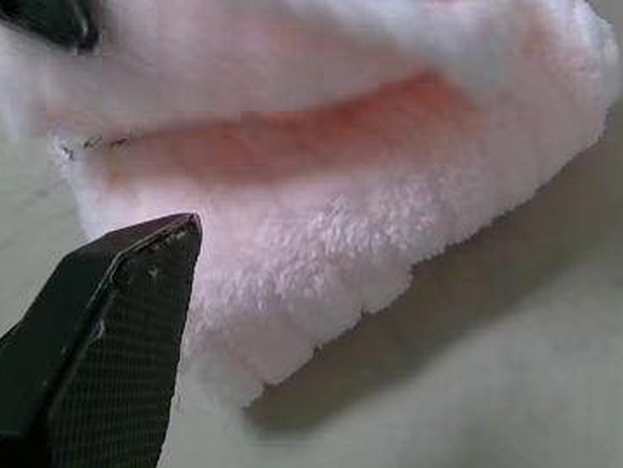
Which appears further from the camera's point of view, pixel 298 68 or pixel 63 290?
pixel 298 68

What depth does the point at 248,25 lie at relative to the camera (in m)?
0.118

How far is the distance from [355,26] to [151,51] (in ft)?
0.119

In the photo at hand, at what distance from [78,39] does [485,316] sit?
0.097m

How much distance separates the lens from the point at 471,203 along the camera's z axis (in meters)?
0.142

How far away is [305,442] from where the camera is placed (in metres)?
0.141

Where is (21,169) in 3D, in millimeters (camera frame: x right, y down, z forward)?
(-85, -20, 209)

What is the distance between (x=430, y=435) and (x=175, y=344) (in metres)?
0.065

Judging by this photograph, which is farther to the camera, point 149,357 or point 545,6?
point 545,6

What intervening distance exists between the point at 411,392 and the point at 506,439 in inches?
0.83

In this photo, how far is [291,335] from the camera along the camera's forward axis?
139 millimetres

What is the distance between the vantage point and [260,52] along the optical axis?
122 millimetres

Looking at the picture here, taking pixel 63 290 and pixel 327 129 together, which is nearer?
pixel 63 290

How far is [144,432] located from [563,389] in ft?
0.292

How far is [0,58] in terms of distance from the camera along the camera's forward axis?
0.129m

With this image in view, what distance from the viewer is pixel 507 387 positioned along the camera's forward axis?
0.138 m

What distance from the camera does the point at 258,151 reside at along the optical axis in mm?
144

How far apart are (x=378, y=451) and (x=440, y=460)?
0.012 metres

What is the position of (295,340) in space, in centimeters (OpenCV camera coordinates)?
(-0.3, 2.1, 14.0)

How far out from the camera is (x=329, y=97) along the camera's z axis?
135mm

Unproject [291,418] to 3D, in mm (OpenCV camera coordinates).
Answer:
(-4, 38, 145)
